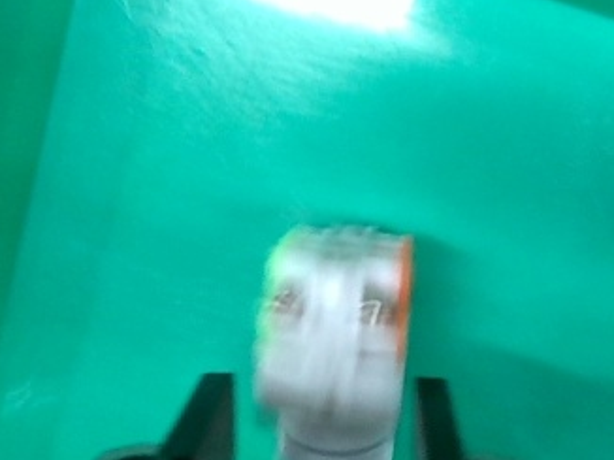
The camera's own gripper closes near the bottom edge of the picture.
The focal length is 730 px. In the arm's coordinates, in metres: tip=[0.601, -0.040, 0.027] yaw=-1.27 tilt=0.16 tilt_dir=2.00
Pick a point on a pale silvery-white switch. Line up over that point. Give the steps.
Pale silvery-white switch: at (334, 372)
Where the gripper would land: (321, 446)
Error right in the picture ≈ 0.004 m
Error up in the picture ≈ 0.021 m
Picture right, in the arm's axes = (cos(yaw), sin(yaw)) = (cos(-1.27), sin(-1.27)) = (0.296, -0.955)
Picture up, in the arm's axes = (-sin(yaw), cos(yaw)) = (0.955, 0.296)
Move = error right × picture right + error up × picture up = 0.004 × (0.296, -0.955) + 0.021 × (0.955, 0.296) = (0.021, 0.002) m
New position = tip + move = (0.601, -0.040) + (0.021, 0.002) = (0.622, -0.038) m
Length of the move = √(0.021² + 0.002²) = 0.021 m
Already lined up (within 0.02 m)? 0.021 ≥ 0.02, so no
